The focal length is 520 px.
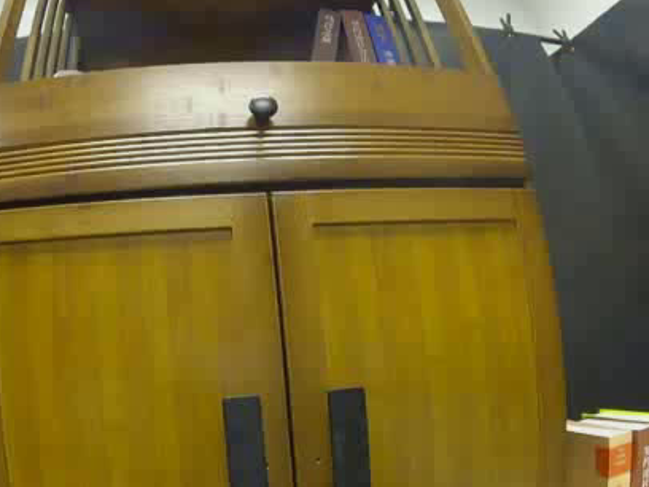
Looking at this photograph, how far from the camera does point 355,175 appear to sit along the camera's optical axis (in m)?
0.459

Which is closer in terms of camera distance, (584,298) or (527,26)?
(584,298)

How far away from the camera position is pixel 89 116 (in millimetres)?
425

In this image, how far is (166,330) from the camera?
38.4 cm

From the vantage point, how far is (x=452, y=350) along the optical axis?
43.2 cm

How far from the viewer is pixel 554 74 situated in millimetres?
1285

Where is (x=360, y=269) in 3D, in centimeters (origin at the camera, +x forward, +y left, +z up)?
(43.1, -3.1, -2.5)

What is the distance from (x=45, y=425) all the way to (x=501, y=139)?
53.0 cm

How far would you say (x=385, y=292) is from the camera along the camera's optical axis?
43.1 centimetres

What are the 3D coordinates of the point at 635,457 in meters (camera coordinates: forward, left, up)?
(0.437, -0.355, -0.248)

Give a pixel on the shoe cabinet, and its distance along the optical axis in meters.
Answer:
(260, 408), 0.358 meters

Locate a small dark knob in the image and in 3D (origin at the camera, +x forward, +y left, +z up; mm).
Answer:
(263, 110), at (442, 52, 136)

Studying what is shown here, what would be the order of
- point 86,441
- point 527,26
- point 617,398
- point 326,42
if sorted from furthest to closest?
point 527,26
point 617,398
point 326,42
point 86,441

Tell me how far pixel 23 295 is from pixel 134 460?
7.11 inches

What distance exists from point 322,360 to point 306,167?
0.625 feet

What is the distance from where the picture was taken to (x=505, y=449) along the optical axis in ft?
1.395

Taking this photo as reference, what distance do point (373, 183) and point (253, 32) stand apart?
0.638 m

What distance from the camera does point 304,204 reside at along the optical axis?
1.425 ft

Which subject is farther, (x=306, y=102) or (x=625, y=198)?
(x=625, y=198)
